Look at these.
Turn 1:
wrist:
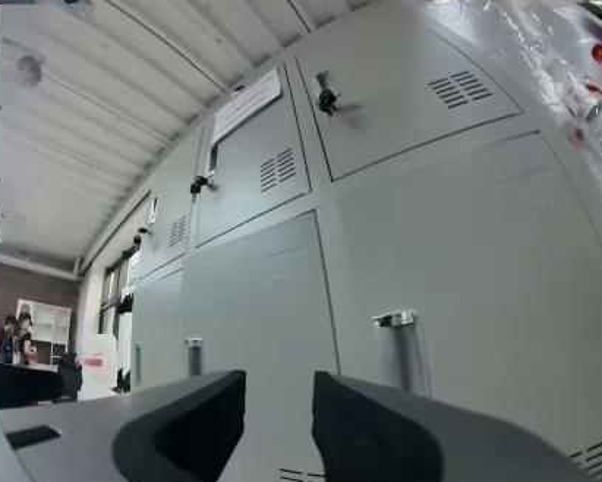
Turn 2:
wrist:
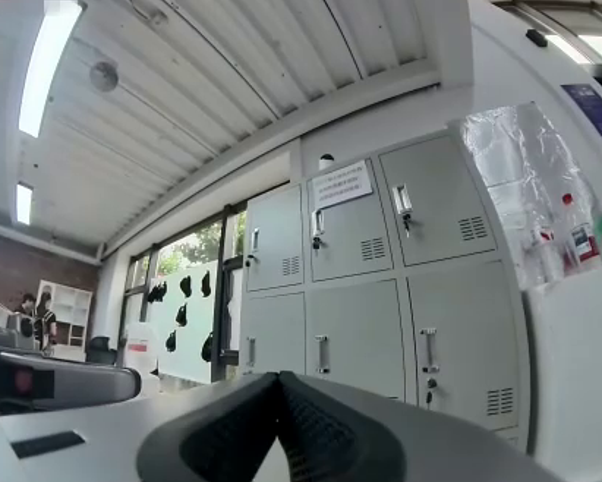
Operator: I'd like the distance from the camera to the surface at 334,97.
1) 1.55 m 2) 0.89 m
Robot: 1
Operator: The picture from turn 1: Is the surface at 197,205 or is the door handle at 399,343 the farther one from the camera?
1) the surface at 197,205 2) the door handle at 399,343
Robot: 1
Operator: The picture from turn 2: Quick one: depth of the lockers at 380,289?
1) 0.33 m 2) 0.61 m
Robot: 2
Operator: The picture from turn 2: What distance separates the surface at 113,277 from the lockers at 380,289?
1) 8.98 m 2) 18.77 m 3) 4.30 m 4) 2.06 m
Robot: 3
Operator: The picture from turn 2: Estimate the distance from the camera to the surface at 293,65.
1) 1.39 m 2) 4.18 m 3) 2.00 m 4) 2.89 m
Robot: 1
